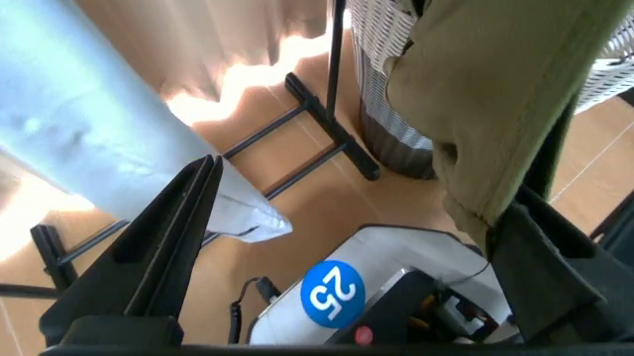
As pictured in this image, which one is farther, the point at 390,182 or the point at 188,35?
the point at 390,182

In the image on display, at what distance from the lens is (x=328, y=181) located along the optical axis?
32.43 inches

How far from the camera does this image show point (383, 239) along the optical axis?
1.776ft

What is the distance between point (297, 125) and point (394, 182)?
0.296 meters

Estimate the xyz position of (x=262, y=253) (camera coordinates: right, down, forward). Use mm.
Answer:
(-126, 177, 749)

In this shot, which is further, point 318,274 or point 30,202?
point 30,202

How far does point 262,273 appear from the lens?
73.4 centimetres

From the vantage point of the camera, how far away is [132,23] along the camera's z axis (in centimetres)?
51.5

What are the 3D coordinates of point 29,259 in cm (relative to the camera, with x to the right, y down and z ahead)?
(-63.7, 18.2, 70.3)

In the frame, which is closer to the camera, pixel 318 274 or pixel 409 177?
pixel 318 274

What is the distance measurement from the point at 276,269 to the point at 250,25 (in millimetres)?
530

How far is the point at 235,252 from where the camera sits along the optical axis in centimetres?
74.3

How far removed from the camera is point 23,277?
682mm

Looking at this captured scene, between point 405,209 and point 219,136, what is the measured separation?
503 mm

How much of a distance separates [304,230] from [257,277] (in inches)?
5.98

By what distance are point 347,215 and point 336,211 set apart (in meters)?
0.029

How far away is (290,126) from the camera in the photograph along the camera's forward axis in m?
0.860

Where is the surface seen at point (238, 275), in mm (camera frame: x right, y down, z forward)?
(-176, 221, 724)

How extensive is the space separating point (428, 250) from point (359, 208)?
27.3cm

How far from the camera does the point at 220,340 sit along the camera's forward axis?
2.244ft

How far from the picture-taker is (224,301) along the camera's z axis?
27.66 inches
